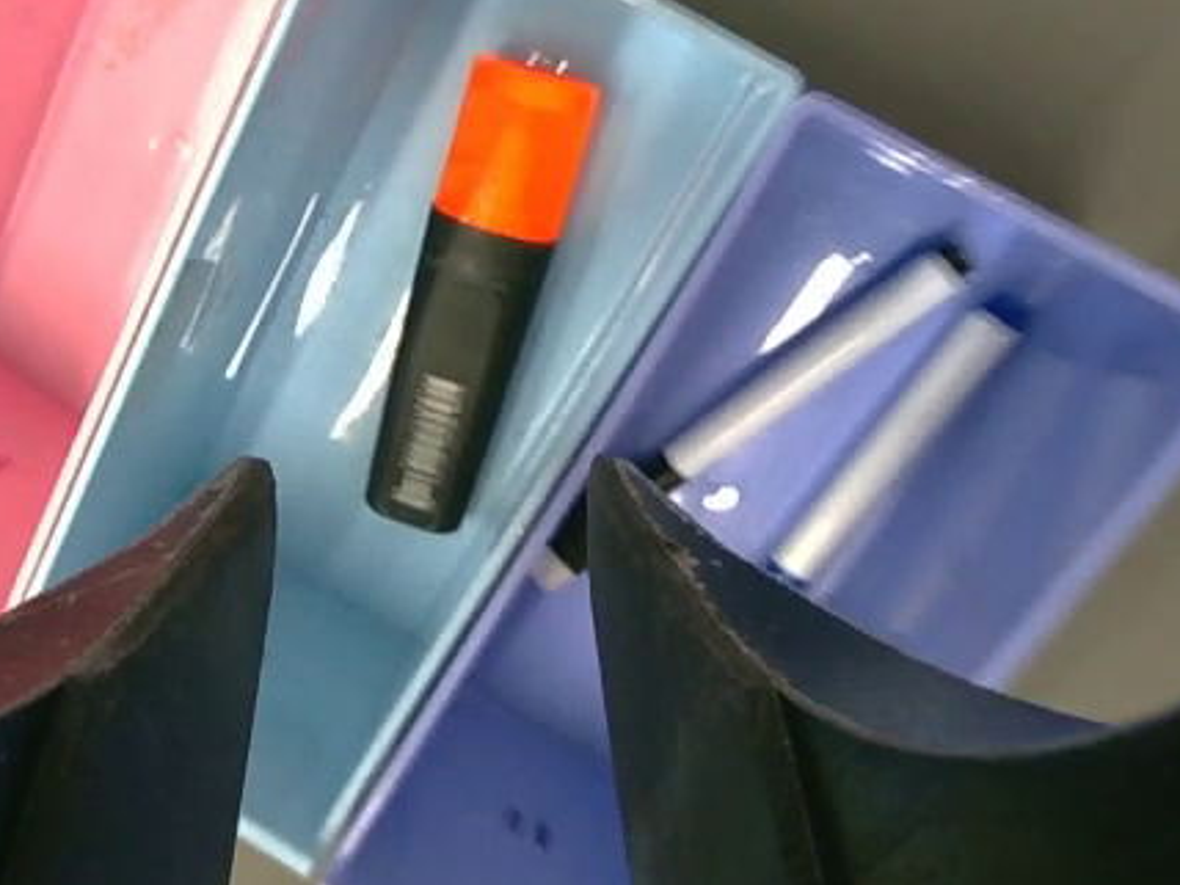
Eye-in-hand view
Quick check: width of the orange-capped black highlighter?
That'd be about 0.026 meters.
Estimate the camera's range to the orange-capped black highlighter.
Looks like 0.216 meters.
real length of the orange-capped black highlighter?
0.104 meters end to end.
